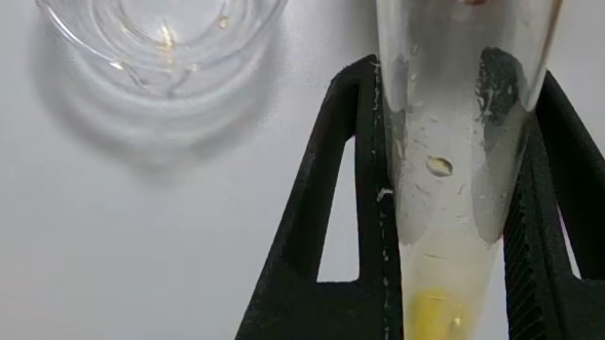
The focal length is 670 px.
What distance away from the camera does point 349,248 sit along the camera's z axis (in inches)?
10.48

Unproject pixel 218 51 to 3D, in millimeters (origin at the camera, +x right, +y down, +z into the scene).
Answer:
(-32, -47, 266)

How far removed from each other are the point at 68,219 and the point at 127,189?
0.022 metres

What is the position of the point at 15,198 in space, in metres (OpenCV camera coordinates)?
(-0.099, 0.009, 0.250)

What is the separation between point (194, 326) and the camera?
0.254m

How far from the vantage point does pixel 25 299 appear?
0.809 feet

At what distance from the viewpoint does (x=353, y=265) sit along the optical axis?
0.266 m

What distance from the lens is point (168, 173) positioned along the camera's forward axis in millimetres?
259

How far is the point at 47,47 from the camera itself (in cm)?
25.7

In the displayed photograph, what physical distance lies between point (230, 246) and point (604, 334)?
0.621ft

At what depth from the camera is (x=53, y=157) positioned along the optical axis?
0.253 m

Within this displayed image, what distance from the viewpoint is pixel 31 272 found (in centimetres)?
24.8

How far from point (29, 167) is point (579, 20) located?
0.770 ft

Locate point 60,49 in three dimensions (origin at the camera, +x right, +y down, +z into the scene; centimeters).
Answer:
(-8.9, -4.5, 25.8)

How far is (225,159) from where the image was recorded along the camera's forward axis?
0.862ft

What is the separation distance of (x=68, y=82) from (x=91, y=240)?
5.9 cm

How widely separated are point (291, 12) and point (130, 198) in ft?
0.312

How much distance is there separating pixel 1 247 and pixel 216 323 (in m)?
0.078
